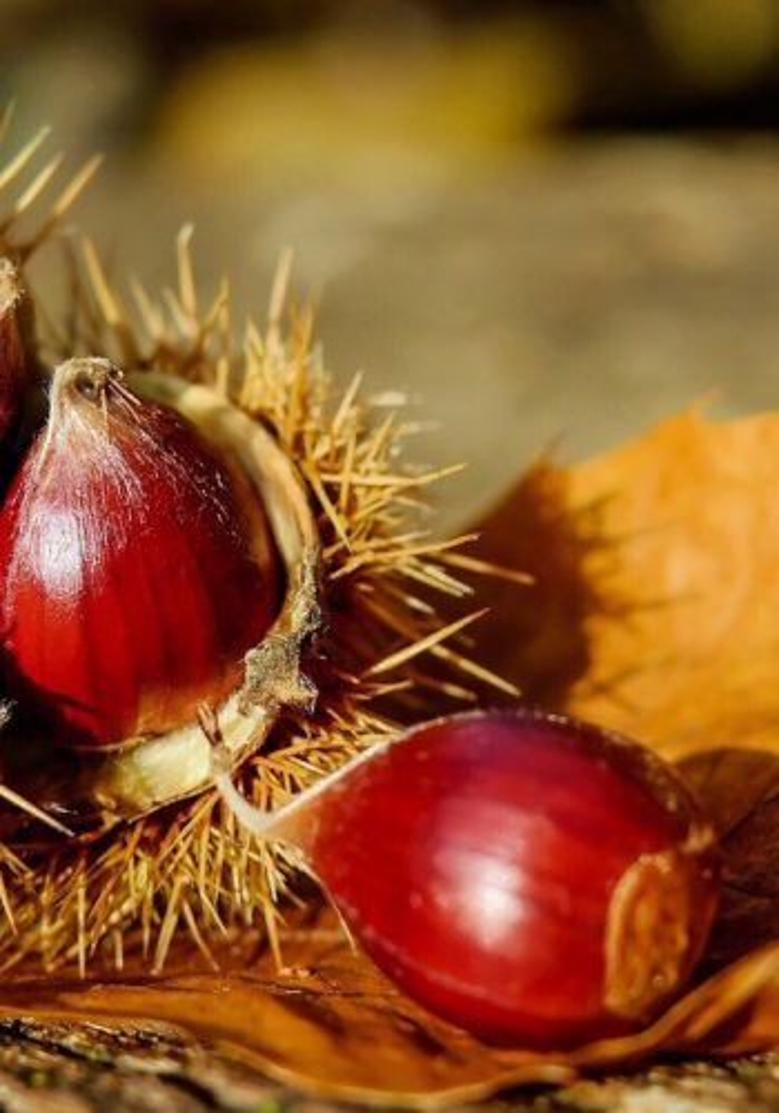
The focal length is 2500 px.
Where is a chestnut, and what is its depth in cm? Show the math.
Location: (515, 871)
Endpoints: (221, 786), (706, 929)
Size in pixels = sqrt((706 - 221)**2 + (929 - 786)**2) = 506 px
Real size ~ 3.5 cm
Depth = focal length * real size / size in pixels = 2500 * 3.5 / 506 = 17.3 cm
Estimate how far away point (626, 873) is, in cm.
17.0
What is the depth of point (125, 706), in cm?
19.6
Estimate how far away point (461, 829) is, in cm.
17.4
